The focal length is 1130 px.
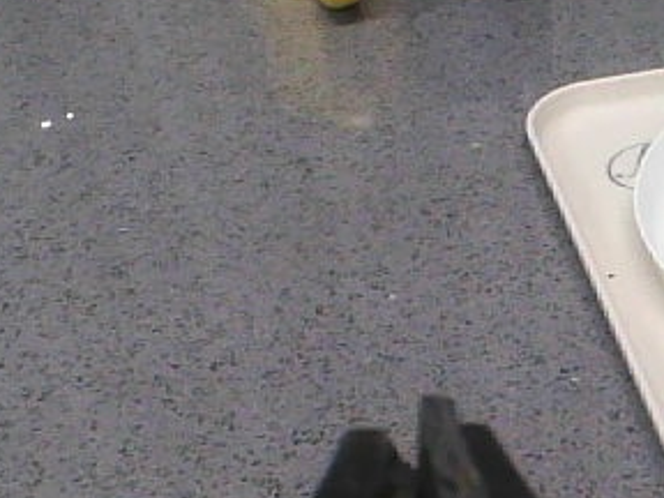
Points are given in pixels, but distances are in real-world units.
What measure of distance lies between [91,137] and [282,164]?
99 millimetres

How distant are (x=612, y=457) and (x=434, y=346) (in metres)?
0.077

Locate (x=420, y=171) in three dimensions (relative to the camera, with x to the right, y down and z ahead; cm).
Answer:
(3.8, -3.3, 48.0)

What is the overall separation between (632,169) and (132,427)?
8.86 inches

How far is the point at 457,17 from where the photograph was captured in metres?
0.587

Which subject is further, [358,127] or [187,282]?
[358,127]

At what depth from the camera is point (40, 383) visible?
0.407m

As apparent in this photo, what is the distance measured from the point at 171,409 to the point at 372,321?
0.253ft

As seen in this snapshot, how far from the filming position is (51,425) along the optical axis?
39.0 centimetres

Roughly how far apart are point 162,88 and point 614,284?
263 mm

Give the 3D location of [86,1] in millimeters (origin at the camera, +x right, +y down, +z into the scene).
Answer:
(-139, -141, 658)

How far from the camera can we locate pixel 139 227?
47.5 centimetres

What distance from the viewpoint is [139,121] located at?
0.543 metres

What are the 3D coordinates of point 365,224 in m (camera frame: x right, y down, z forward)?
(0.014, -0.010, 0.456)

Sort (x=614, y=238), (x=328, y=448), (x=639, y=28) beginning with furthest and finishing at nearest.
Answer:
(x=639, y=28) > (x=614, y=238) > (x=328, y=448)

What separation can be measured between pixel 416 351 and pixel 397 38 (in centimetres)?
23.4

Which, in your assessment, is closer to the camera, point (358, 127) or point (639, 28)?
point (358, 127)

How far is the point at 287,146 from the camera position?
0.510 meters

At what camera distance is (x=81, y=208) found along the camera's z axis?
491 millimetres

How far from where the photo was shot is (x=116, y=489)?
364 mm

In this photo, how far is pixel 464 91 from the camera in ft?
1.734

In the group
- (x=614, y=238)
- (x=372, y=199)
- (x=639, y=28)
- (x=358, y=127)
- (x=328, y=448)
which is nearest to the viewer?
(x=328, y=448)

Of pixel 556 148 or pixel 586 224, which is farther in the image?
pixel 556 148
